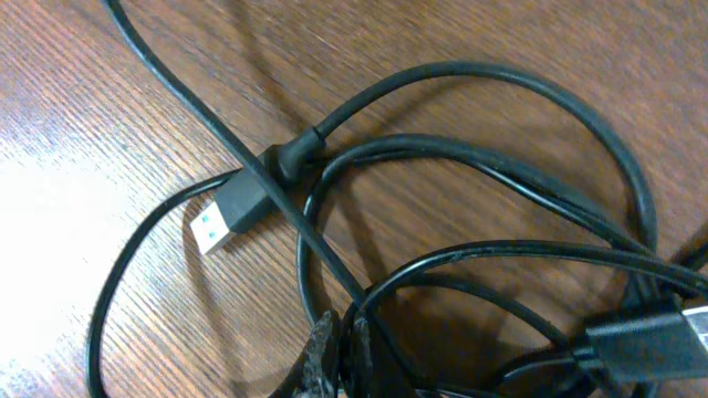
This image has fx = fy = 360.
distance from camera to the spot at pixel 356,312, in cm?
Roughly 9.3 cm from the viewpoint.
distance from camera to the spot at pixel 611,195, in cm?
Roughly 9.9 cm from the viewpoint.
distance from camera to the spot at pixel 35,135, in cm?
Roughly 12.5 cm from the viewpoint.
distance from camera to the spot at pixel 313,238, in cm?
Roughly 9.8 cm from the viewpoint.
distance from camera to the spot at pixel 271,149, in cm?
Roughly 10.5 cm from the viewpoint.
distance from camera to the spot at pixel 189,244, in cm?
Roughly 11.3 cm from the viewpoint.
